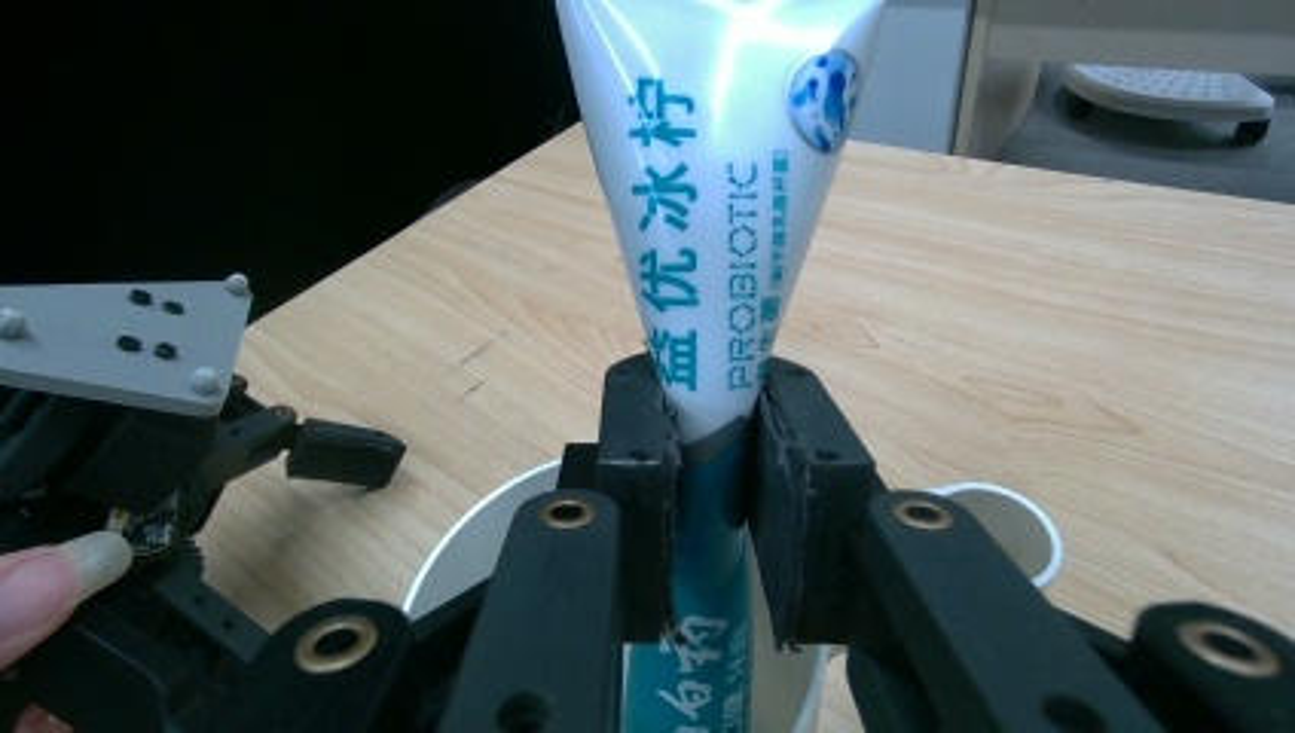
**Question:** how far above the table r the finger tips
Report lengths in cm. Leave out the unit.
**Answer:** 12.5

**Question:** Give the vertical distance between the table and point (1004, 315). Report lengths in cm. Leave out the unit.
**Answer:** 0.0

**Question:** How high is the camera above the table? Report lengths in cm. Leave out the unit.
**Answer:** 20.5

